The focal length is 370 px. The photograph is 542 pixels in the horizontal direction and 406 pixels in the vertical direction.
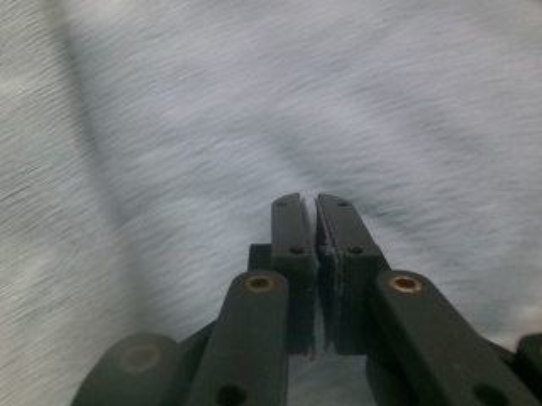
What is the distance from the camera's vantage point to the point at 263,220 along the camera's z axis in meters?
0.12

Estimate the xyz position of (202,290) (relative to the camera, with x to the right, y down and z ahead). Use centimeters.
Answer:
(-2.3, 2.9, 12.1)

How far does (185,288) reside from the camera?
0.12 meters

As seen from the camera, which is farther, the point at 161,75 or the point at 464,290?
the point at 161,75

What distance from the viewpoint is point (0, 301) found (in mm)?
131

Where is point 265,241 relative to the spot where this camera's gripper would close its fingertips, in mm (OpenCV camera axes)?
(-12, 3, 1)

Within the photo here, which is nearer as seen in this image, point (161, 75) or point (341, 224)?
point (341, 224)

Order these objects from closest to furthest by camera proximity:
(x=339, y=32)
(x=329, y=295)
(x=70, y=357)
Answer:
(x=329, y=295)
(x=70, y=357)
(x=339, y=32)

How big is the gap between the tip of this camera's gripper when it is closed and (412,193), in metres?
0.04

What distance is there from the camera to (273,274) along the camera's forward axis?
0.241 ft

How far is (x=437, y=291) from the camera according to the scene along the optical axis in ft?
0.22

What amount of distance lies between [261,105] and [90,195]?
7.7 centimetres

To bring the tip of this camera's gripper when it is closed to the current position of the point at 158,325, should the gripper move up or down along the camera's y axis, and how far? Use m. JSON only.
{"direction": "down", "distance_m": 0.029}

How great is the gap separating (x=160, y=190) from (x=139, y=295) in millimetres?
40

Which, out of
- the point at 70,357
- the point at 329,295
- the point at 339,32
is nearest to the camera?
the point at 329,295

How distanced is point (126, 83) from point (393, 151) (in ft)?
0.40

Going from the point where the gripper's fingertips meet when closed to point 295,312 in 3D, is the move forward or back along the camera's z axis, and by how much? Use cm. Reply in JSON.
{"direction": "back", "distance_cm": 3.3}

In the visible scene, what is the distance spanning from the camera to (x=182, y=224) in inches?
5.33

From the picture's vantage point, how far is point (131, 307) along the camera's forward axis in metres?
0.12

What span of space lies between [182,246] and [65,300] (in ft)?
0.14

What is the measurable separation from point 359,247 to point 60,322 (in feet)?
0.35

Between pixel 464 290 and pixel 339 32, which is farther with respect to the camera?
pixel 339 32

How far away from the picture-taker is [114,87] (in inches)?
6.63

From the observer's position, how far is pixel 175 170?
14.5 centimetres

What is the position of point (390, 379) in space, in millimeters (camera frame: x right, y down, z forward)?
(22, 33, 67)

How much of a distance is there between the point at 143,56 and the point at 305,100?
3.26 inches

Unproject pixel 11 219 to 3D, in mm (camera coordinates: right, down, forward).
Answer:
(-102, 6, 145)
